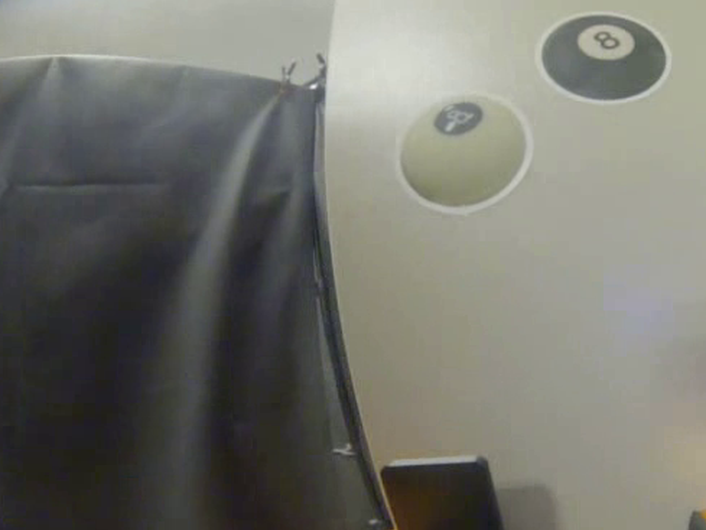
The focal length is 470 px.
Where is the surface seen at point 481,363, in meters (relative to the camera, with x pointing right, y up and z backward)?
(0.035, -0.031, -0.124)

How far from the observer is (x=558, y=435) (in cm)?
11.1

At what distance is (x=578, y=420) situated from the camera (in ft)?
0.360

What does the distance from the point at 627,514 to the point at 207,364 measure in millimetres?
476

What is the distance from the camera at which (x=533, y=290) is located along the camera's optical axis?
0.121 metres

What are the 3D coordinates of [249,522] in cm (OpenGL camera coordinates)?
(-14.6, -29.8, -44.6)

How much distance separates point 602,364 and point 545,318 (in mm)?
22

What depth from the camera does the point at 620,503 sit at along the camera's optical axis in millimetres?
100

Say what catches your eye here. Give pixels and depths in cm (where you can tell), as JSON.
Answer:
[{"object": "eight-ball sticker", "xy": [602, 58]}, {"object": "white cabinet door", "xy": [702, 280], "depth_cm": 10.1}]

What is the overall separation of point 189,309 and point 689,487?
20.37 inches

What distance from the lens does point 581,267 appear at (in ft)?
0.383

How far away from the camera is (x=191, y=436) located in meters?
0.463

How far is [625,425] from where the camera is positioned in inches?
4.09

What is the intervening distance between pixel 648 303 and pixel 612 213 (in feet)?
0.102

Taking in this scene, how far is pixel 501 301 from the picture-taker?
0.124m
